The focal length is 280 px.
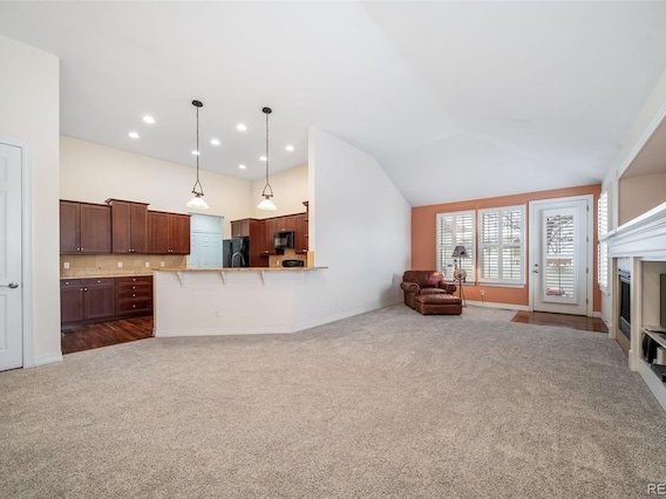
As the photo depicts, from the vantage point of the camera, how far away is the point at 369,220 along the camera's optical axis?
6463mm

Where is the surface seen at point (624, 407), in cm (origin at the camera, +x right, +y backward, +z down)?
(235, -214, 127)

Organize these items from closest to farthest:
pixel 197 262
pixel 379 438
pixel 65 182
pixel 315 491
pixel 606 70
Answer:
pixel 315 491, pixel 379 438, pixel 606 70, pixel 65 182, pixel 197 262

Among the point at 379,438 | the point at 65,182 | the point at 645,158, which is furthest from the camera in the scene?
the point at 65,182

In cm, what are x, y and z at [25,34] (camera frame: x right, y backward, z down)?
(-323, -318, -227)

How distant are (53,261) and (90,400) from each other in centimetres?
192

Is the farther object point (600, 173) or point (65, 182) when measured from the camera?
point (65, 182)

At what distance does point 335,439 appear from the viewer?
1.87 meters

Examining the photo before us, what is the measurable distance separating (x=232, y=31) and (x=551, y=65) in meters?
3.17

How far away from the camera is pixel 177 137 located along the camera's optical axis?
5.61 metres

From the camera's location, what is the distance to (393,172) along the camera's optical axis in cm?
704

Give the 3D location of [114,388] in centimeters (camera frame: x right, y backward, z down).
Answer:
(-201, -275, 129)

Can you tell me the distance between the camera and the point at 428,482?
4.86 ft

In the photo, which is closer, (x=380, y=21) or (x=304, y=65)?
(x=380, y=21)

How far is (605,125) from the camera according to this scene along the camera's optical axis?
10.6 feet

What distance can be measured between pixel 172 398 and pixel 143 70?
3.79m

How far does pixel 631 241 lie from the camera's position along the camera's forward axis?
8.69ft

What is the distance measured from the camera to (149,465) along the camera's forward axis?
1.70 meters

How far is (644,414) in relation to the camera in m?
2.03

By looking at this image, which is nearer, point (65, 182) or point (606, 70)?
point (606, 70)

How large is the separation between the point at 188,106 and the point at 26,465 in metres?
4.38

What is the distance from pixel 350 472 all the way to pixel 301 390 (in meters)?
1.08

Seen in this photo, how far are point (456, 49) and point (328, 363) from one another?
11.8 feet
